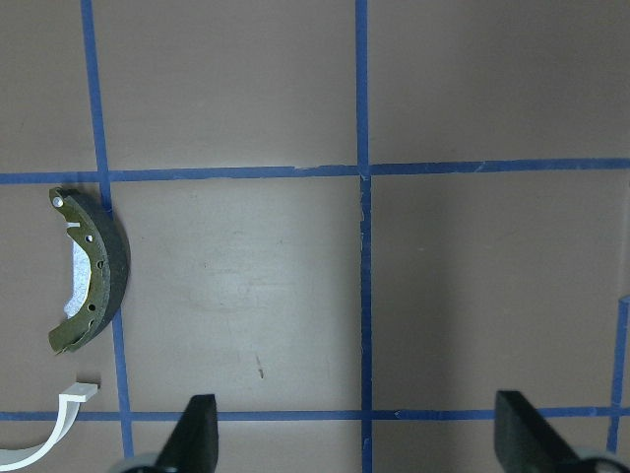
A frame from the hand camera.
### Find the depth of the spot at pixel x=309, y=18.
39.4 centimetres

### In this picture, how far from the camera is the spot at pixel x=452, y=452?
45.4 centimetres

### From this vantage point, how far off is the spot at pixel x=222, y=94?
40.7 centimetres

